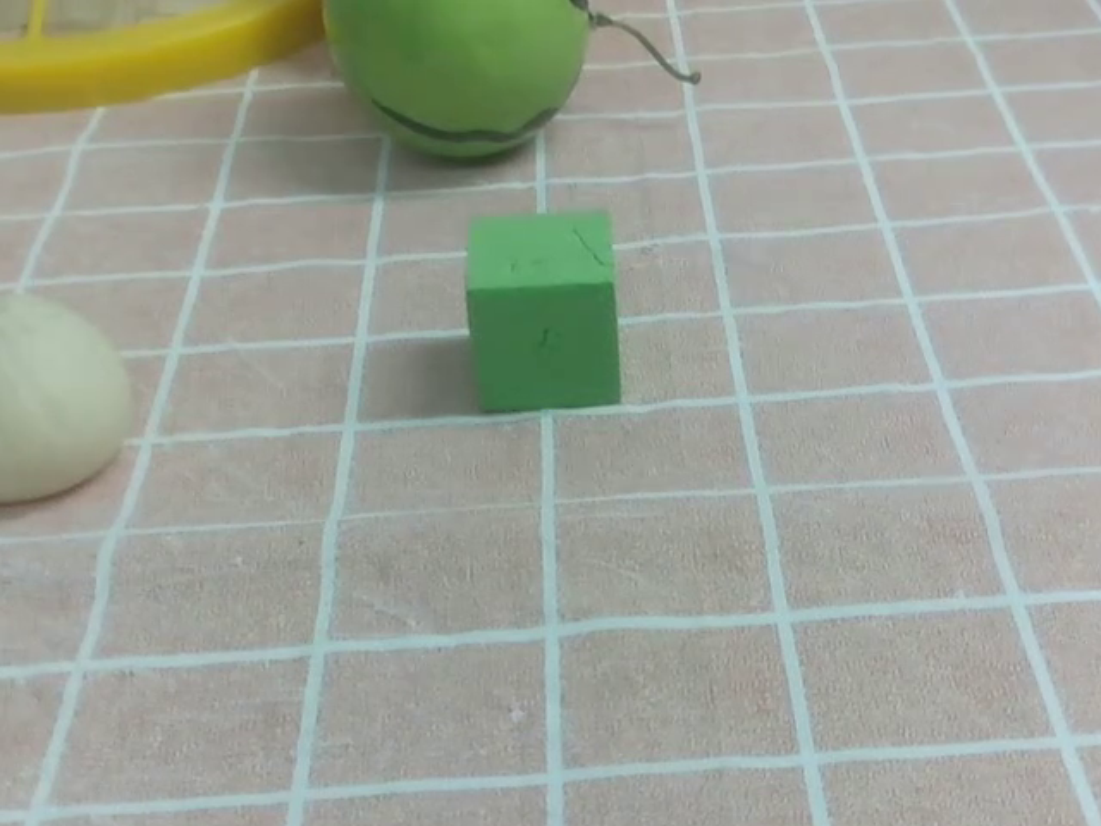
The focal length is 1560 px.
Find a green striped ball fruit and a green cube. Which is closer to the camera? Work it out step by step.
Green striped ball fruit: at (456, 66), depth ≈ 44.0 cm
Green cube: at (541, 310), depth ≈ 36.6 cm
Depths: 36.6 < 44.0
Answer: green cube
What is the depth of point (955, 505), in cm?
35.1
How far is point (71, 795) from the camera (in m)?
0.300
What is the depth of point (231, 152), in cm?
49.1
